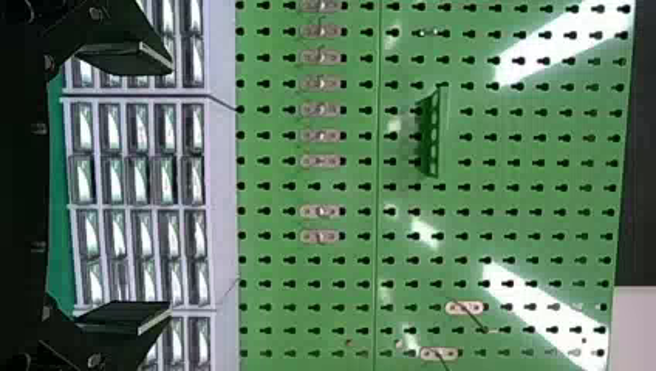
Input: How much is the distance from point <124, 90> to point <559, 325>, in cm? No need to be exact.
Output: 92 cm or so.
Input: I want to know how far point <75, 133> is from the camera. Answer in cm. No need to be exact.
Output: It's about 50 cm away.
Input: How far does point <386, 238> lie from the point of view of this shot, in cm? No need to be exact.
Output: Around 67 cm.
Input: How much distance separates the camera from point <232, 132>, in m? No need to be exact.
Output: Roughly 0.63 m from the viewpoint.
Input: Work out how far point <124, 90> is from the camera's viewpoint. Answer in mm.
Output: The depth is 501 mm.
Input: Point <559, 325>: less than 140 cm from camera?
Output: Yes
